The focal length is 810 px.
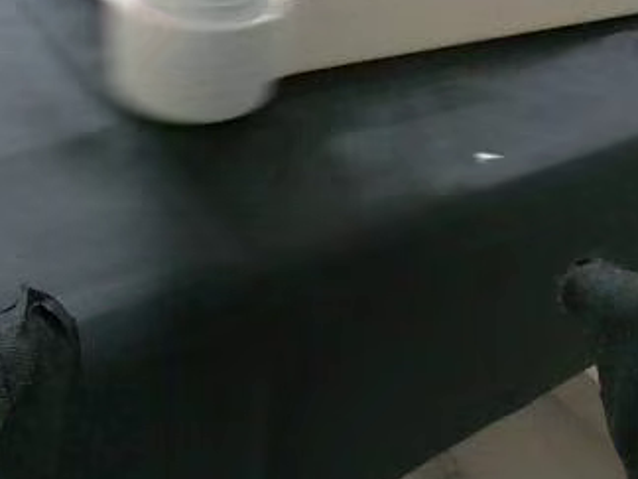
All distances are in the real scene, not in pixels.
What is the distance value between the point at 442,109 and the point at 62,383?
0.621ft

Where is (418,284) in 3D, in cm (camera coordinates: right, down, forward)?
(2.9, 1.3, 23.4)

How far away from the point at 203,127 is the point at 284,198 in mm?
36

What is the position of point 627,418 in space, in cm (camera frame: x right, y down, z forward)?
(3.6, 2.1, 9.5)

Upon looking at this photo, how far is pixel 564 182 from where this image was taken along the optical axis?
0.841ft

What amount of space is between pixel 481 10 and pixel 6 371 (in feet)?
0.81

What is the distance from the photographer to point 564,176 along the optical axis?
256 millimetres

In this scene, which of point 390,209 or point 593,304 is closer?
point 593,304

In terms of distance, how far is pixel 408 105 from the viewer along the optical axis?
26.2 cm

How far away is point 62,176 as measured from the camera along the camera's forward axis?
0.20 m

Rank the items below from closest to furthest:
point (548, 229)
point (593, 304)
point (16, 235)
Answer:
point (593, 304) → point (16, 235) → point (548, 229)

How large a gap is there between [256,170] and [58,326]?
0.13 metres

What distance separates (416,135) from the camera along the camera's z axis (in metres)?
0.25

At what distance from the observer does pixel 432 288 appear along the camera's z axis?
0.24m

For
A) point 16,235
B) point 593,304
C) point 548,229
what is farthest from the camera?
point 548,229

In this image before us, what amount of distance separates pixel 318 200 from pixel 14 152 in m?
0.08

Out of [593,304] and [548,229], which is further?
[548,229]

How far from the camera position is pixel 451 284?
0.24 metres

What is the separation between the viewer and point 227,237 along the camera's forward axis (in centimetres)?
20.2

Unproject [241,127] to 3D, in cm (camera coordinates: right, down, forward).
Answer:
(-2.4, -3.4, 23.8)

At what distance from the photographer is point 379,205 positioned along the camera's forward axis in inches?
8.86

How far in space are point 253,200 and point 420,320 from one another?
66 millimetres
